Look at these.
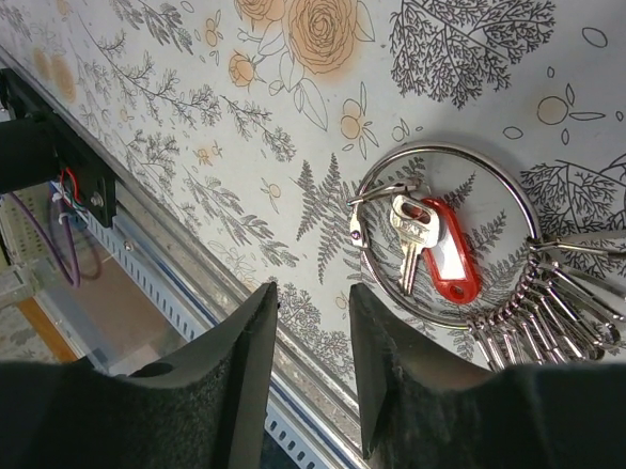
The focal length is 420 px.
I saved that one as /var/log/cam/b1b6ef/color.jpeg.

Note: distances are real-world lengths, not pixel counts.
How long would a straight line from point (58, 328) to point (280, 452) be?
Approximately 65.2 cm.
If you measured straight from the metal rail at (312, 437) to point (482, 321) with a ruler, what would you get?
Approximately 19.4 cm.
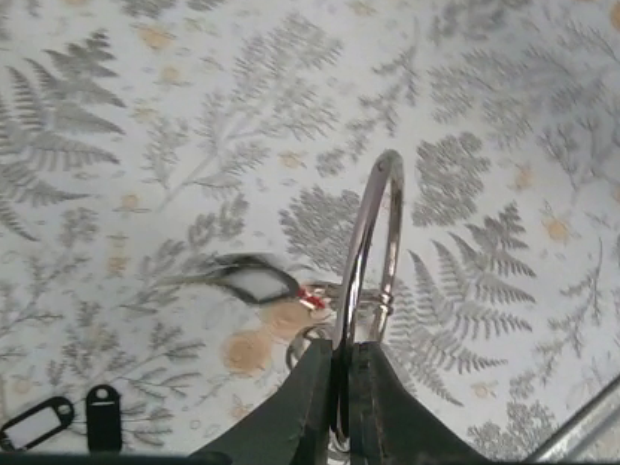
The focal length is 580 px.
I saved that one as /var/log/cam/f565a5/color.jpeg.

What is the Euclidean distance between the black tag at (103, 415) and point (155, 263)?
Approximately 10.1 cm.
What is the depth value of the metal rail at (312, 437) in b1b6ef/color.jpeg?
Approximately 31.5 cm.
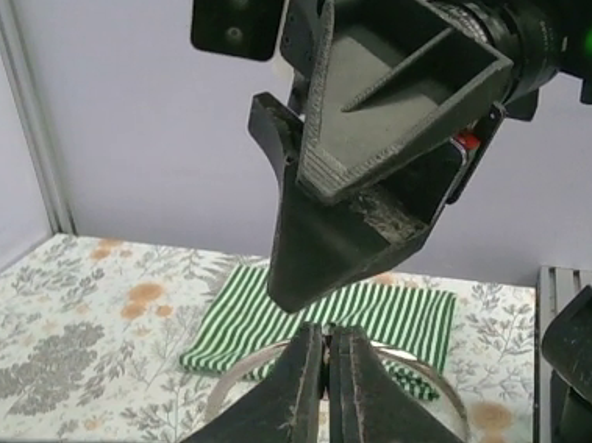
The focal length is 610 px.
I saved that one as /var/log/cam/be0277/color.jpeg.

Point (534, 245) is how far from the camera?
Approximately 77.3 cm.
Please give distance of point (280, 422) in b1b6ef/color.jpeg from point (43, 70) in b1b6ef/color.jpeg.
Approximately 37.8 cm.
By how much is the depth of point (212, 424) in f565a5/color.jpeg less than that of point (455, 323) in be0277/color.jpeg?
30.8 cm.
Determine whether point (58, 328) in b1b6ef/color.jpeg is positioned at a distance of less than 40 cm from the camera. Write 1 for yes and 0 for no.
0
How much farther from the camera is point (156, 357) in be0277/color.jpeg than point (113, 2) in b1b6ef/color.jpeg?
39.3 cm.
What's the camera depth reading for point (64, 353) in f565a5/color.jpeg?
Approximately 37.2 cm.
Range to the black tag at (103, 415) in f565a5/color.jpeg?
Approximately 36.6 cm.
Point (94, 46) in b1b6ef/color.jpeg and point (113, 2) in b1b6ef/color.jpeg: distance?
Approximately 5.0 cm.
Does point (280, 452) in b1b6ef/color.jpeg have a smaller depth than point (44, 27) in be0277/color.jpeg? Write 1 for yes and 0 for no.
1
